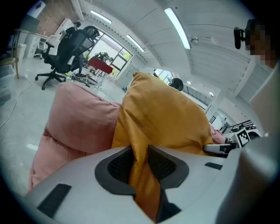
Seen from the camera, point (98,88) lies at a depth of 1.859 m.
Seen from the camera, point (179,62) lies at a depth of 2.350 m.
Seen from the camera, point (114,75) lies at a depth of 4.703 m.
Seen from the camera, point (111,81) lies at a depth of 4.330 m.
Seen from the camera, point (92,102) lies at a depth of 0.140 m.
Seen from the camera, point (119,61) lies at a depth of 4.240 m.
